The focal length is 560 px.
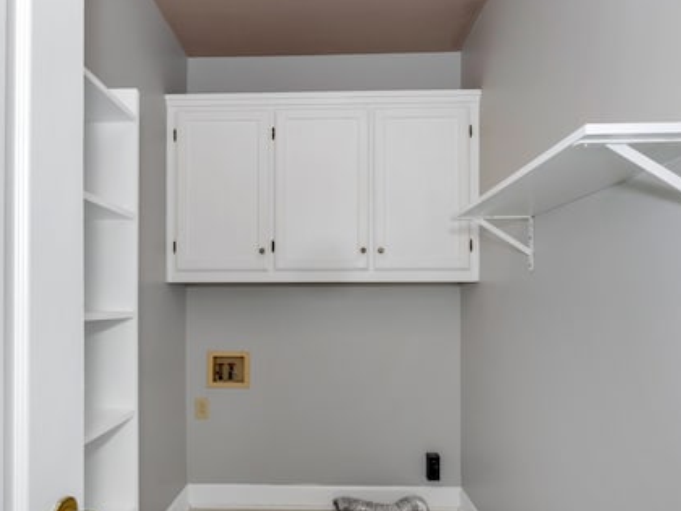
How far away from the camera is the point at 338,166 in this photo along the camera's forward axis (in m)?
2.82

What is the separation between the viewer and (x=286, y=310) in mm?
3090

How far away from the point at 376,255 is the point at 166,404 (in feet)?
4.21

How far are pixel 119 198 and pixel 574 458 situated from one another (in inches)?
62.0

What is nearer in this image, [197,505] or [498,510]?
[498,510]

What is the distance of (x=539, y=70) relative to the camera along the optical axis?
203 cm

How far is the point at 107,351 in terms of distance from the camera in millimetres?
1638

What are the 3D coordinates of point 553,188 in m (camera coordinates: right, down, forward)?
(0.59, -0.18, 1.58)

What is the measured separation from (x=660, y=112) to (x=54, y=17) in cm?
119

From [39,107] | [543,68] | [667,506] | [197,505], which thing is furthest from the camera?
[197,505]

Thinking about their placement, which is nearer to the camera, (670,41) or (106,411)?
(670,41)

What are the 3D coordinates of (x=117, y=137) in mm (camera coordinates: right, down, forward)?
(-677, -356, 1676)

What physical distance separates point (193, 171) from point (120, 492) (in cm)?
167

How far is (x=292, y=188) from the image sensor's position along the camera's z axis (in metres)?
2.81

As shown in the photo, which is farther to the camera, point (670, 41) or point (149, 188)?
point (149, 188)

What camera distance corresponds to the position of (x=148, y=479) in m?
2.37

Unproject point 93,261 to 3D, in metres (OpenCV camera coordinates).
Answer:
(-0.75, 0.02, 1.65)

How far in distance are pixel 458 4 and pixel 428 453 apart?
227cm

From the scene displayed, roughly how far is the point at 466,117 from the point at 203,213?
1.39 m

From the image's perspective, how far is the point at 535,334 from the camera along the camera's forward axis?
78.9 inches

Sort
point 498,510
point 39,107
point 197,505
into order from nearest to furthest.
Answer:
1. point 39,107
2. point 498,510
3. point 197,505

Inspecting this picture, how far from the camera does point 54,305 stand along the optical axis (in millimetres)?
721

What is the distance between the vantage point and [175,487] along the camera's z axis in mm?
2764
